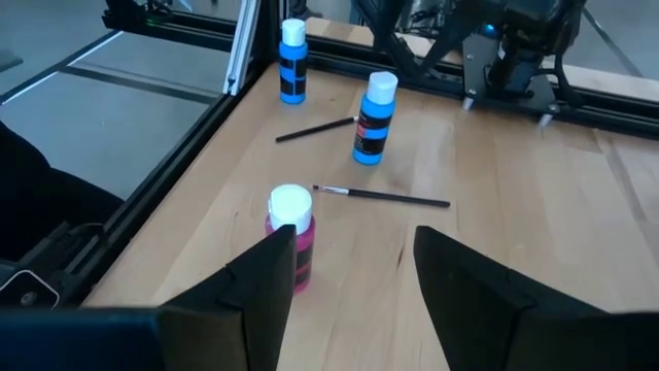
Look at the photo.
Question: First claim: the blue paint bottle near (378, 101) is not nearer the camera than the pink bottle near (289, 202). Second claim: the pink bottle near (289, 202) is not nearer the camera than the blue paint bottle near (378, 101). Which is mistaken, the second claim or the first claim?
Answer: The second claim

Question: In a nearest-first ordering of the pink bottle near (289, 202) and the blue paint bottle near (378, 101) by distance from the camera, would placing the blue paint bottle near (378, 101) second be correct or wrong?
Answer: Correct

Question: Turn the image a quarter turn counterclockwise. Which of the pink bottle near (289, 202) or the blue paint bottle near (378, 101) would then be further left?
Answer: The blue paint bottle

